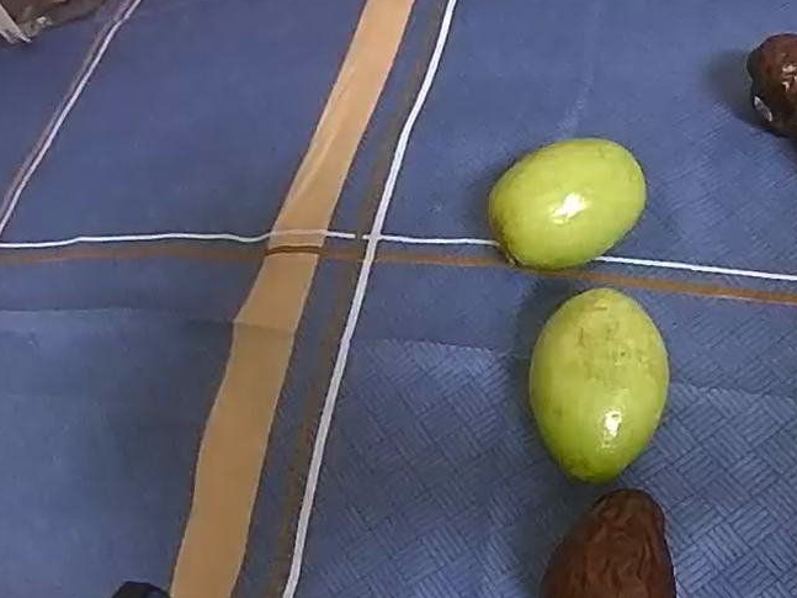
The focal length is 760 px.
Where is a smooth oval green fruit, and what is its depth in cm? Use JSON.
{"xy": [601, 353], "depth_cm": 19.0}
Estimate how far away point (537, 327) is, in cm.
23.5
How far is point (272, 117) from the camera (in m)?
0.31
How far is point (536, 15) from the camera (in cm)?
29.9
